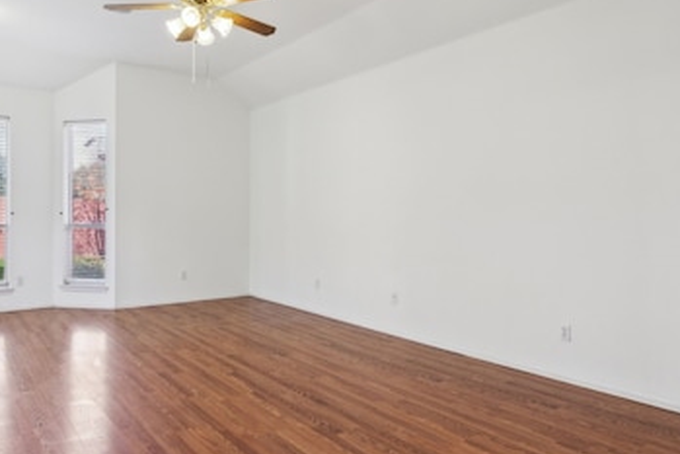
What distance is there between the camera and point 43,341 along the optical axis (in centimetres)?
448

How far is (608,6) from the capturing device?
3.76 metres

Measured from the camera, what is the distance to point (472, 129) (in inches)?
182

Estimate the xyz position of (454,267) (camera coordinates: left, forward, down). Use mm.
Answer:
(-1011, 4750, 376)

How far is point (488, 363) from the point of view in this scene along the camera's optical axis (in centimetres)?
440

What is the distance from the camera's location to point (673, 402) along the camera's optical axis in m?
3.49

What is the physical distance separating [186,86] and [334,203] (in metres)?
2.65

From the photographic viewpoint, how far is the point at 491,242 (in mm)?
4468

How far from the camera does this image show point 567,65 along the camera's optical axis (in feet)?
13.1

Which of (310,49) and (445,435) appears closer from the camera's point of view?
(445,435)

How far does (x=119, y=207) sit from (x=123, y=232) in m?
0.32

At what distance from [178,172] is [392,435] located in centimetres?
484

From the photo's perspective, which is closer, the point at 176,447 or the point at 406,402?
the point at 176,447

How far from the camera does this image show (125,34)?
16.3 ft

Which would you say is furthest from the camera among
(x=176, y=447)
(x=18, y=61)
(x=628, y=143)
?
(x=18, y=61)

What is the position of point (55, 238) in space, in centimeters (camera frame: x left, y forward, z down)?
(374, 615, 15)

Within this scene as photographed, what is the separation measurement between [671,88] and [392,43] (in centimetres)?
237

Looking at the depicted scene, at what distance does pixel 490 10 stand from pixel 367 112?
1738 mm

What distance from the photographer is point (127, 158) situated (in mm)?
6056

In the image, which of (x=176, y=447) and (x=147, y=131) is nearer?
(x=176, y=447)

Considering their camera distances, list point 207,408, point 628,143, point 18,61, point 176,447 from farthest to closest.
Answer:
point 18,61
point 628,143
point 207,408
point 176,447

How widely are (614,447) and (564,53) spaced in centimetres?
273

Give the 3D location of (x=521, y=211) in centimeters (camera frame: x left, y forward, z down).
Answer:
(-143, 427, -12)
